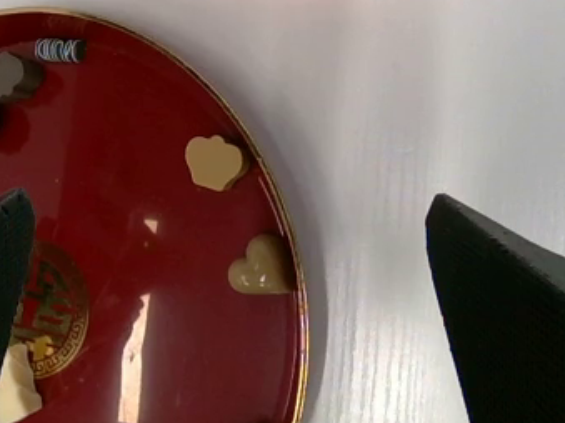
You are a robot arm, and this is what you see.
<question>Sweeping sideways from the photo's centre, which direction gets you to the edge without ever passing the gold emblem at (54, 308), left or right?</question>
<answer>right</answer>
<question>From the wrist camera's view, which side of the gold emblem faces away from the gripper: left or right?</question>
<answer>left</answer>
